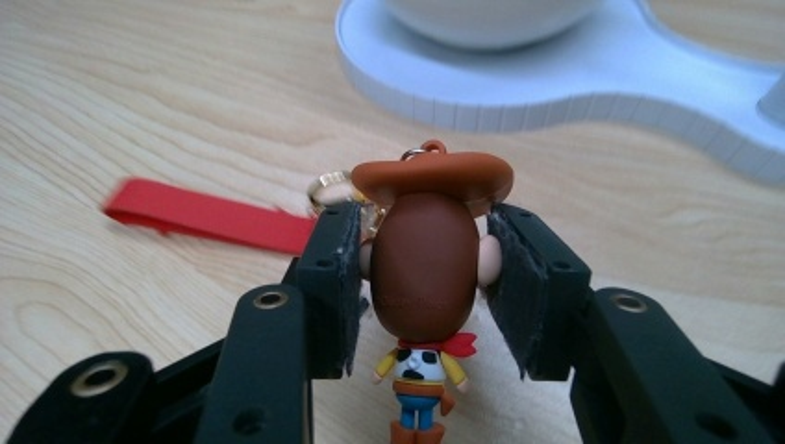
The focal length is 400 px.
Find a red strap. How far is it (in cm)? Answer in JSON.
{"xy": [156, 206], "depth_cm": 16.1}
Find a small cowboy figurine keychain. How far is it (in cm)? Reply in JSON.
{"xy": [428, 259], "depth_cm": 7.6}
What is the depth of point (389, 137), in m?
0.189
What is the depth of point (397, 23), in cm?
22.3
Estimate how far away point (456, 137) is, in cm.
18.5
